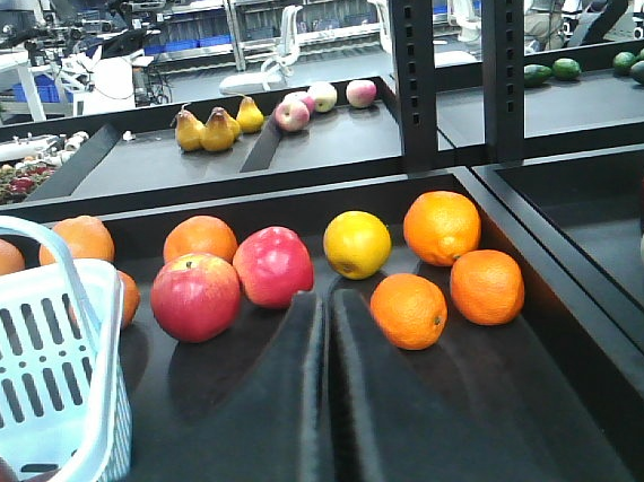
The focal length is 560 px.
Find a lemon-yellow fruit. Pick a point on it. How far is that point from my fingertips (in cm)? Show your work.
Where the fingertips would meet: pixel (327, 335), depth: about 12.0 cm
Lemon-yellow fruit: pixel (358, 243), depth: about 64.3 cm
Forward = object depth - fingertip depth = 64.3 - 12.0 = 52.3 cm
Right of the fingertips: about 3.6 cm
Down from the fingertips: about 2.4 cm
Straight-line distance = sqrt(forward^2 + right^2 + down^2) = sqrt(52.3^2 + 3.6^2 + 2.4^2) = 52.5 cm
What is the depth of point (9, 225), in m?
0.318
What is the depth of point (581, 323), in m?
0.439
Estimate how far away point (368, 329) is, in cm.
9.9
